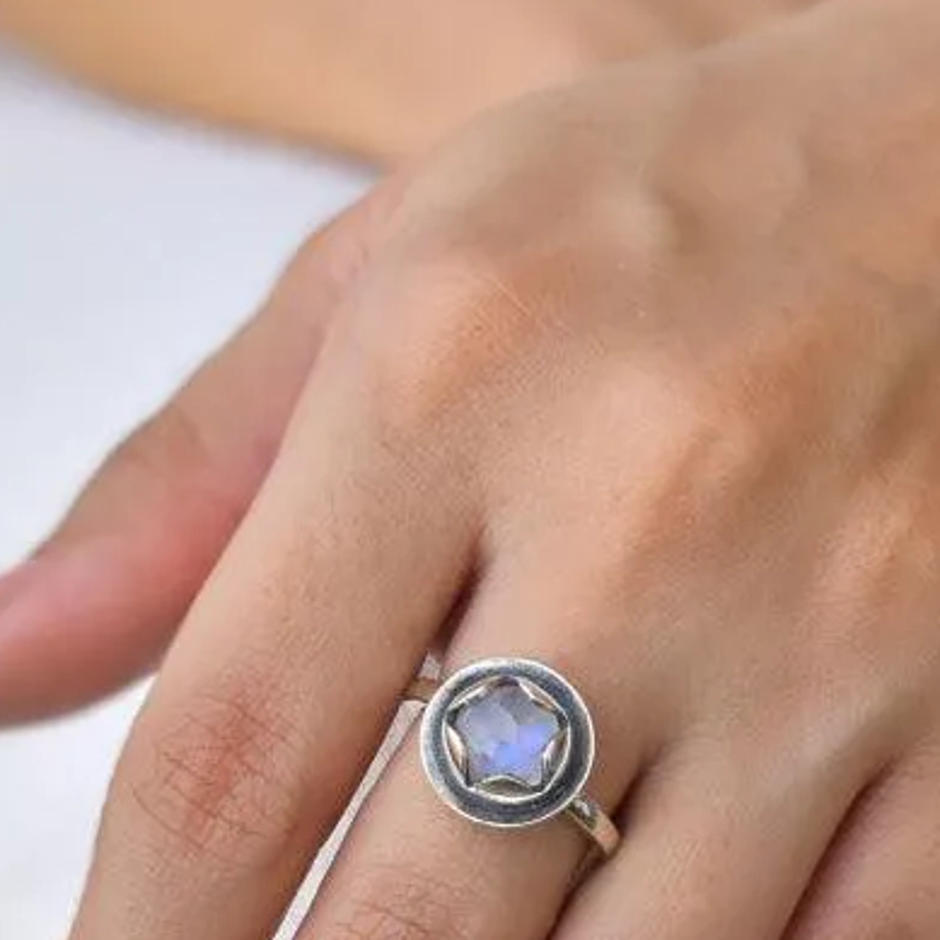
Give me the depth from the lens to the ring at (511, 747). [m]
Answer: Roughly 0.343 m.
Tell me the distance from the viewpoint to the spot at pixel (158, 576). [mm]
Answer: 371 mm from the camera.
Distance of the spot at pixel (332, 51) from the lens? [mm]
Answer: About 424 mm from the camera.
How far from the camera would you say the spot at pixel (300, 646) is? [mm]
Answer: 348 mm.
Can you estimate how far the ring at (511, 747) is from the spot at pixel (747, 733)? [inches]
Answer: 0.8 in
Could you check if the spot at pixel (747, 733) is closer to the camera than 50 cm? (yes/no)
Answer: yes
